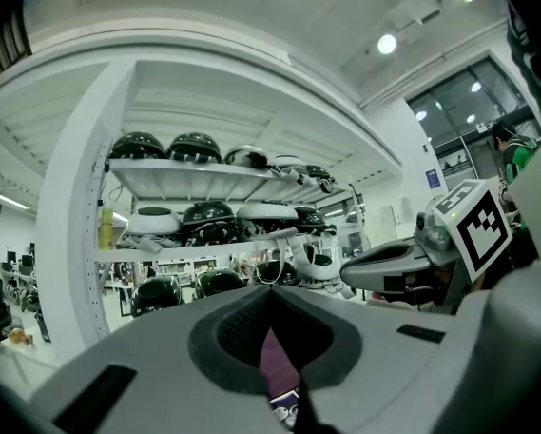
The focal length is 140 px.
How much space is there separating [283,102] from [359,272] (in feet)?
4.955

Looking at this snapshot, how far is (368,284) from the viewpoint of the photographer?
0.136m

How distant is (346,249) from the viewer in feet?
16.207

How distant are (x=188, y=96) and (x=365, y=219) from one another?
15.773 ft

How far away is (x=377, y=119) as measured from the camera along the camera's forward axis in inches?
127.13

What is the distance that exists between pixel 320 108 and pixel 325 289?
1.719 metres

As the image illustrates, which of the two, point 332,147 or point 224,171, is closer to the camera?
point 224,171

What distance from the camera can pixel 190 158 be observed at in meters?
0.618

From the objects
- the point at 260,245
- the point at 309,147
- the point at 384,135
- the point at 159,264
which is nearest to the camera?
the point at 260,245

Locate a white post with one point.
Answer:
(71,250)

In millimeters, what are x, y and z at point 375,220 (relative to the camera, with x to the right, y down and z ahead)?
(2983, 104, 3609)

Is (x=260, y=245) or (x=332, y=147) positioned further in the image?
(x=332, y=147)

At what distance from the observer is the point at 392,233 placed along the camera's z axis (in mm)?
3170

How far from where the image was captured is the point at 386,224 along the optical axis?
3.325 metres

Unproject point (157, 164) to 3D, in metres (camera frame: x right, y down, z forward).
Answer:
(-0.536, -0.250, 0.553)

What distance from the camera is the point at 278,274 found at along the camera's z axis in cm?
86.4

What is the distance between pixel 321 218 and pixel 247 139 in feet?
5.365

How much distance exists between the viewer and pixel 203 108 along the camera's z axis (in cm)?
129.2
